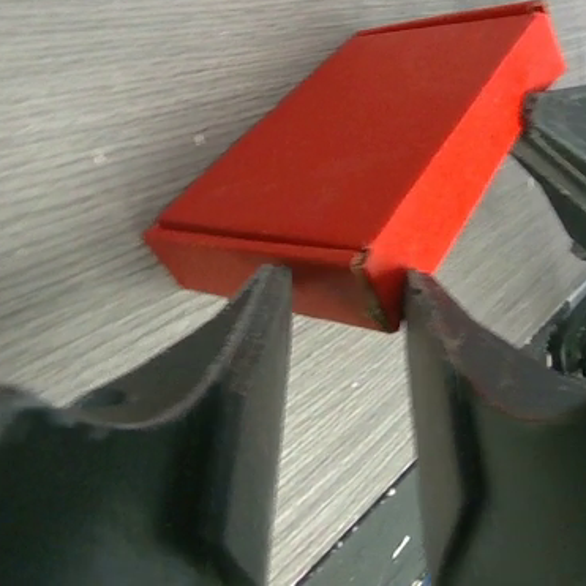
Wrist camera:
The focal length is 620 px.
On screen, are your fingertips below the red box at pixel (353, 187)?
yes
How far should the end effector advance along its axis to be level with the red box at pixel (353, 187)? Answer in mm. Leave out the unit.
25
